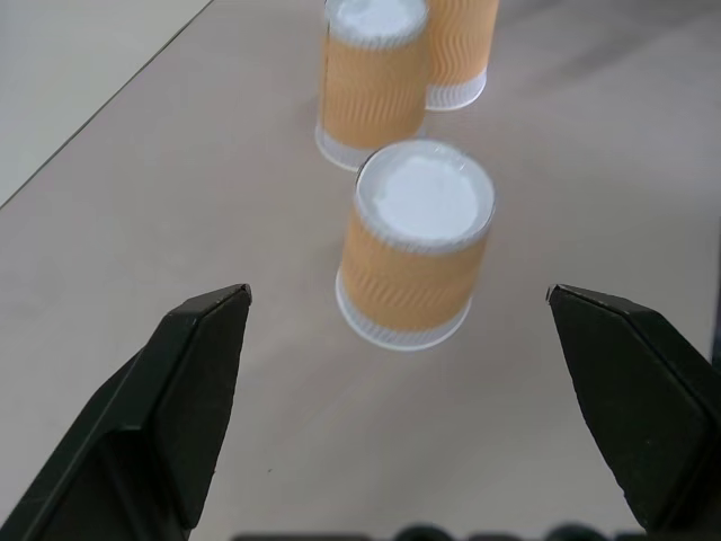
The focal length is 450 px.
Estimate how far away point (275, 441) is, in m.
0.198
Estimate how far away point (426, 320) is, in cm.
19.8
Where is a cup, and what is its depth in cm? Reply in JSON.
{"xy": [424, 200], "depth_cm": 16.2}
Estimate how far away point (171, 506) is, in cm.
6.7
